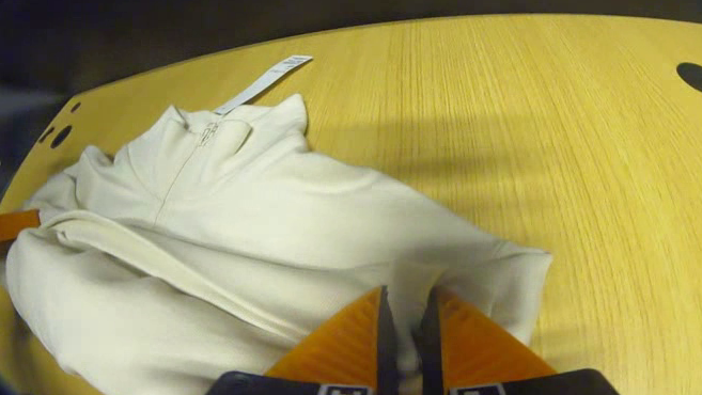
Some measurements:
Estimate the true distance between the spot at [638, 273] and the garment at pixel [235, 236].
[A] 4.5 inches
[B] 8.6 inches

[B]

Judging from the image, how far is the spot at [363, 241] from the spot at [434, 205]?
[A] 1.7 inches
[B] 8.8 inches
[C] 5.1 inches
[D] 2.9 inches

[A]

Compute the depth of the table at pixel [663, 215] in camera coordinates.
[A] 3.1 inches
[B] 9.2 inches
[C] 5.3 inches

[C]

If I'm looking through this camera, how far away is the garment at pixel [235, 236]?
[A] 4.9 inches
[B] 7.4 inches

[B]

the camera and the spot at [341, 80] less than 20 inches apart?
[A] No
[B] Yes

[B]

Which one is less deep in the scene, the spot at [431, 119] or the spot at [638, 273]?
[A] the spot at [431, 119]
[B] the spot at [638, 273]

[B]

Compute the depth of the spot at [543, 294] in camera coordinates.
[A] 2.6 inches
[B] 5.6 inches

[B]

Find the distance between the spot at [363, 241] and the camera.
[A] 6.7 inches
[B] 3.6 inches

[A]

